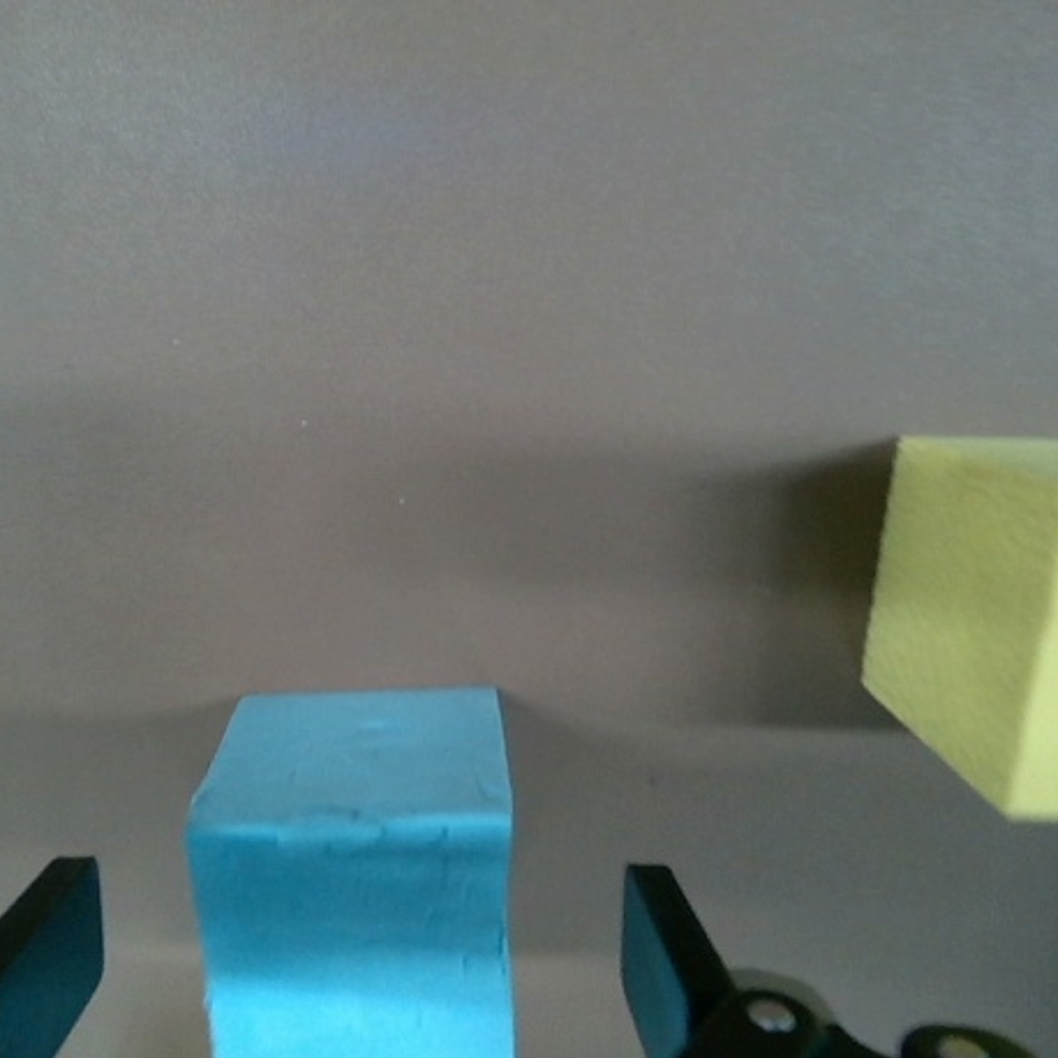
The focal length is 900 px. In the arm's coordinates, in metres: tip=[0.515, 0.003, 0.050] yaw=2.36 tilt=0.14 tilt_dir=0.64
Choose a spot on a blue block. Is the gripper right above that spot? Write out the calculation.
Blue block: at (347, 821)
Going straight down, the gripper lands at: (370, 878)
Gap right in the picture ≈ -0.004 m
Gap up in the picture ≈ 0.010 m
Picture right, in the arm's axes = (cos(yaw), sin(yaw)) = (cos(2.36), sin(2.36)) = (-0.710, 0.704)
Picture up, in the arm's axes = (-sin(yaw), cos(yaw)) = (-0.704, -0.710)
Move = gap right × picture right + gap up × picture up = -0.004 × (-0.710, 0.704) + 0.010 × (-0.704, -0.710) = (-0.004, -0.010) m
Goal = tip + move = (0.515, 0.003) + (-0.004, -0.010) = (0.511, -0.007) m
Length of the move = √((-0.004)² + (-0.010)²) = 0.011 m
Lined up (within 0.02 m)? 0.011 < 0.02, so yes
